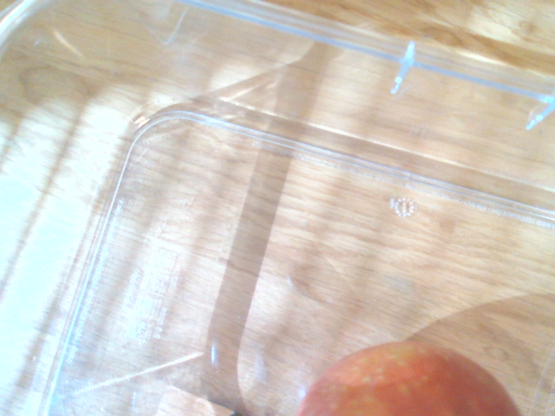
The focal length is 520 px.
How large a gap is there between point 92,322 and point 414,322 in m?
0.12

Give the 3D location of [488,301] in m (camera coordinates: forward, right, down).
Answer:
(0.203, 0.081, 0.038)

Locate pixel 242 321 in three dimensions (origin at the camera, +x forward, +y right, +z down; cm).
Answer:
(20.5, -1.4, 4.6)

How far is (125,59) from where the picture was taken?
217 mm

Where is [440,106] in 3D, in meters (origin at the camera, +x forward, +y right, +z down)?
(0.212, 0.065, -0.039)

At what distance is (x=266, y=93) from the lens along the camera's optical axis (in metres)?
0.21

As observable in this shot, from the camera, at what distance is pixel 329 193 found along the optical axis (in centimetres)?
20.9

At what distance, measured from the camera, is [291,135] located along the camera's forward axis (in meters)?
0.21

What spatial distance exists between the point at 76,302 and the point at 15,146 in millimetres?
68

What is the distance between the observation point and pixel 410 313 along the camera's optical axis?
0.20m

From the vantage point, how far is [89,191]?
21.2 cm

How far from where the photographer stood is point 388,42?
0.21 metres

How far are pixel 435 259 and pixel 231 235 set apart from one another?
0.08 m

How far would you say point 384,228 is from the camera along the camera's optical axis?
0.680 feet

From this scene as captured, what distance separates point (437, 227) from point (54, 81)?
6.52 inches

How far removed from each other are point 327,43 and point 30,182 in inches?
5.21

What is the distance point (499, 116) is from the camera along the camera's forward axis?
0.21 m

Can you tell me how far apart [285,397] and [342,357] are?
0.03 m
